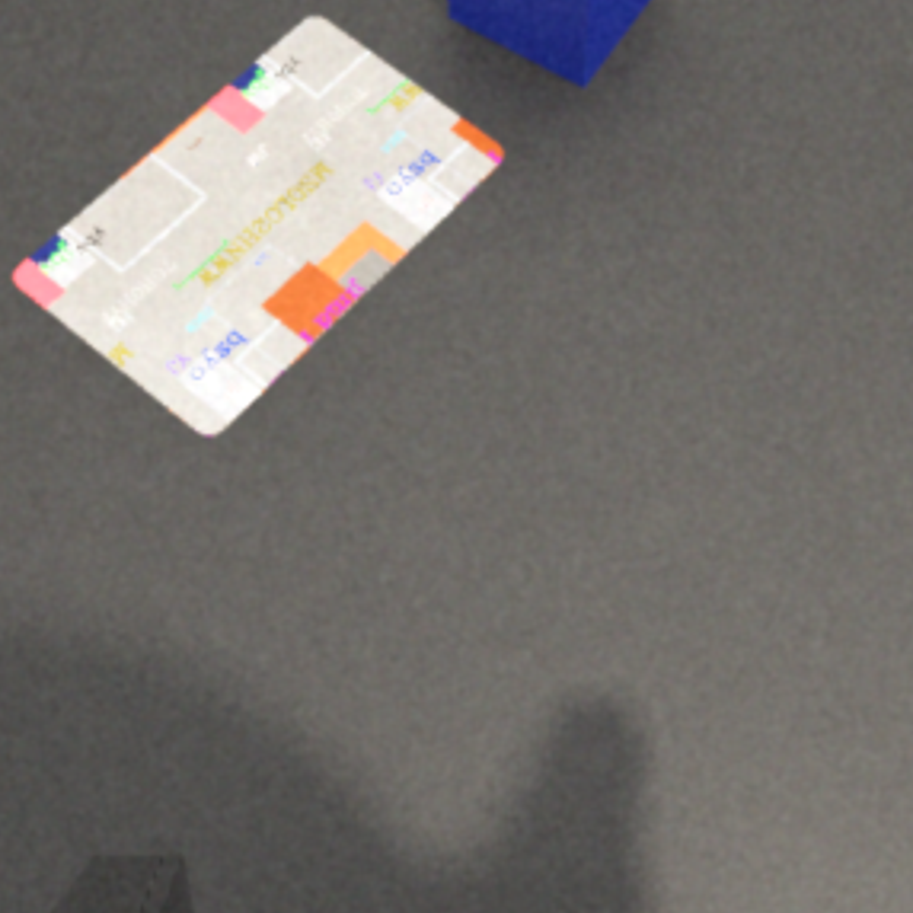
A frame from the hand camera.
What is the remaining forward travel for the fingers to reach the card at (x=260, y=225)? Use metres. 0.175
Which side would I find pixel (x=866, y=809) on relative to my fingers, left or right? right
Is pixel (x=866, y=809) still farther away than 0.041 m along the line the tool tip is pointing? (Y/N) Y
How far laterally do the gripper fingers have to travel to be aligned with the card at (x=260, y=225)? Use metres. 0.069 to the left
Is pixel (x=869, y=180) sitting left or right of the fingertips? right
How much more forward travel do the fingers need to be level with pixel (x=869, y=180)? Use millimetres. 192
